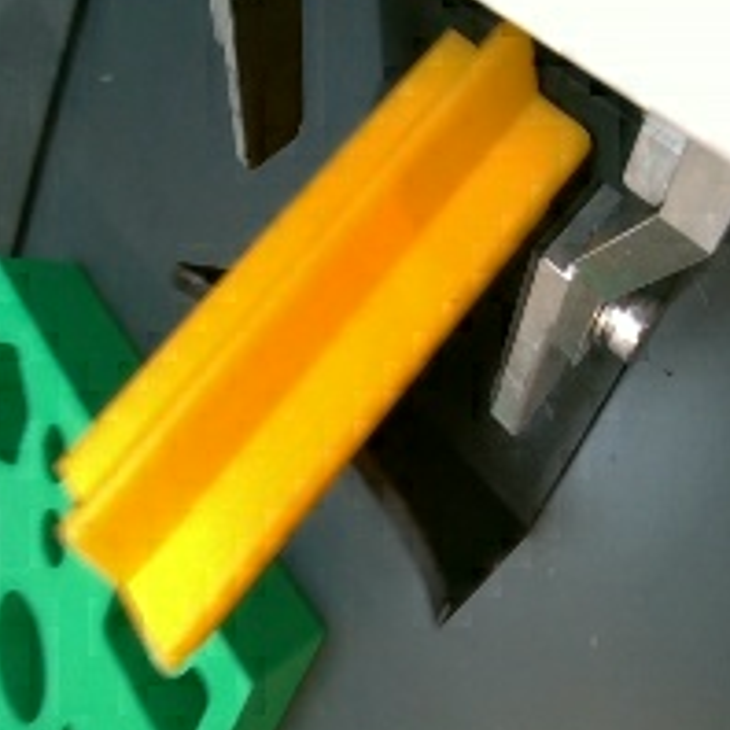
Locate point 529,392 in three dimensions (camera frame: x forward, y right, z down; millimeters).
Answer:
(132, 37, 5)

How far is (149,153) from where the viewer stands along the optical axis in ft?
1.015

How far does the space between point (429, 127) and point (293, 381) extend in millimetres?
60

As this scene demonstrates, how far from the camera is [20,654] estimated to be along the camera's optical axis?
0.322 meters

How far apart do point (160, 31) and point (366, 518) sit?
22.1cm

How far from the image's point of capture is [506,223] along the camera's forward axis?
0.157 m

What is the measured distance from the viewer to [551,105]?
0.547 ft

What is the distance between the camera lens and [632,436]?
0.191m

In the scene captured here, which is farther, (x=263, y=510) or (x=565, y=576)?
(x=565, y=576)

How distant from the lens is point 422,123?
150 millimetres

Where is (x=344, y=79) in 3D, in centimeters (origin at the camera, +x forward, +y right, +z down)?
(24.4, -0.9, -9.1)

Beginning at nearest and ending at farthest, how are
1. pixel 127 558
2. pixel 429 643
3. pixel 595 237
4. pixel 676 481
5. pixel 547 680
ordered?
1. pixel 595 237
2. pixel 127 558
3. pixel 676 481
4. pixel 547 680
5. pixel 429 643

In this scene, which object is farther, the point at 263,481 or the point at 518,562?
the point at 518,562

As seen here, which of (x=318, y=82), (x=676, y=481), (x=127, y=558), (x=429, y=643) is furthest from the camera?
(x=318, y=82)

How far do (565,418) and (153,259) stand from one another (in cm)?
22.3

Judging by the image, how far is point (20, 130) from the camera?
34.6cm

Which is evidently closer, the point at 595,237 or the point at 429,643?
the point at 595,237

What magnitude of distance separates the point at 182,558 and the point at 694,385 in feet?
0.509

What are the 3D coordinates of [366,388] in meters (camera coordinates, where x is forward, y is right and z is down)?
(0.145, 0.000, 0.005)

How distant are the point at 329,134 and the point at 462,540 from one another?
0.144 m

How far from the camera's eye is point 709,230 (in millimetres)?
94

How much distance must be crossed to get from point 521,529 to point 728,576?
6.1 cm

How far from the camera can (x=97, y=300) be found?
33.1cm
